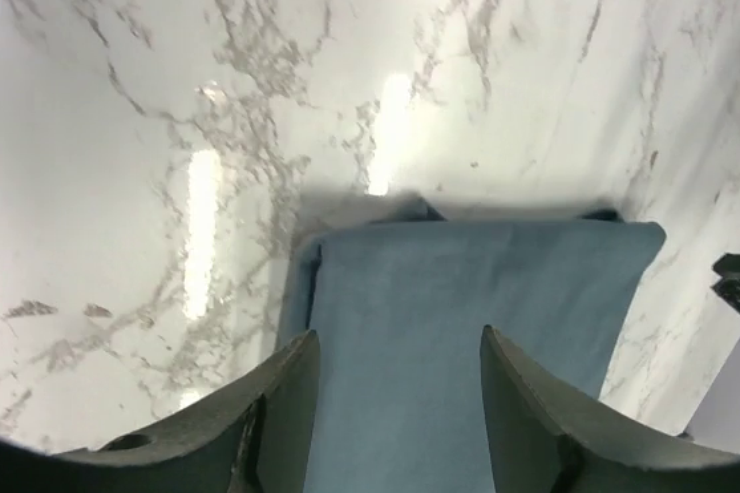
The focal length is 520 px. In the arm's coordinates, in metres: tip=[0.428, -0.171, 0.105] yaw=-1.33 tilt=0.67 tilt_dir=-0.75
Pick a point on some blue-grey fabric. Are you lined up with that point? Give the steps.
Blue-grey fabric: pixel (397, 296)
Spot straight below the gripper: (276, 225)
Error right in the picture ≈ 0.043 m
Error up in the picture ≈ -0.036 m
Picture right, in the arm's axes = (cos(yaw), sin(yaw)) = (cos(-1.33), sin(-1.33)) = (0.238, -0.971)
Picture up, in the arm's axes = (-sin(yaw), cos(yaw)) = (0.971, 0.238)
Move = error right × picture right + error up × picture up = 0.043 × (0.238, -0.971) + (-0.036) × (0.971, 0.238) = (-0.025, -0.050) m
New position = tip + move = (0.428, -0.171) + (-0.025, -0.050) = (0.403, -0.221) m
Length of the move = √((-0.025)² + (-0.050)²) = 0.056 m
Lined up (within 0.02 m)? 0.056 ≥ 0.02, so no
